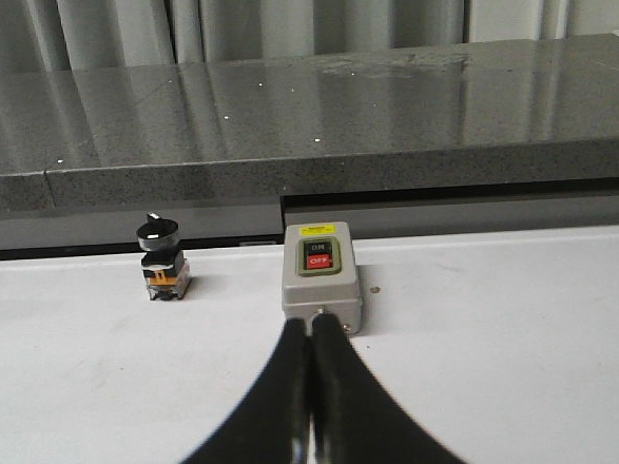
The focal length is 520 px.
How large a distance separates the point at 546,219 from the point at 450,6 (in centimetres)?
64.9

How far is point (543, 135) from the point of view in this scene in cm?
49.6

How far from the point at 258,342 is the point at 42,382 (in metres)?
0.157

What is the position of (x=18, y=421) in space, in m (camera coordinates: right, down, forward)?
(-0.192, 0.125, 0.349)

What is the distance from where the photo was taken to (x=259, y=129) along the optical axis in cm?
58.4

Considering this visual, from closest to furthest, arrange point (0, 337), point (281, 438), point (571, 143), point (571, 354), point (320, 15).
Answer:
1. point (281, 438)
2. point (571, 354)
3. point (0, 337)
4. point (571, 143)
5. point (320, 15)

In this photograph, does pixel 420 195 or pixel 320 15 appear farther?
pixel 320 15

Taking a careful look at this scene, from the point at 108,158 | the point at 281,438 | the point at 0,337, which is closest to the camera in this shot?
the point at 281,438

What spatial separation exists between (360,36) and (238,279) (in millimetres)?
778

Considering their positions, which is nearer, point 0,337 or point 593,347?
point 593,347

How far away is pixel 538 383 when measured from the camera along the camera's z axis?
347 millimetres

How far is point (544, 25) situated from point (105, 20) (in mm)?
875

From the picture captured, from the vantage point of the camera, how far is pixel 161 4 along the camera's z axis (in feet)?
3.298

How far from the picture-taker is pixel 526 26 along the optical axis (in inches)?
40.23

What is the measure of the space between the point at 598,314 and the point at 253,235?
32.1cm

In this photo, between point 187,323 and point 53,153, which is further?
point 53,153

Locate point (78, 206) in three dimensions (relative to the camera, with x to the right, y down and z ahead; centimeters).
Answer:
(-22.9, -2.6, 51.6)

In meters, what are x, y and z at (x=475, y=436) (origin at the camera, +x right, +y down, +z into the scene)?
(0.098, 0.120, 0.314)

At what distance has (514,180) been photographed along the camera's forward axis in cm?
49.4

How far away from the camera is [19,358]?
40.8 cm

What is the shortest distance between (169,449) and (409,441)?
29.1 cm

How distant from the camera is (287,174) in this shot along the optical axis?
19.53 inches

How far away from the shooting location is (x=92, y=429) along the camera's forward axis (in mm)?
340
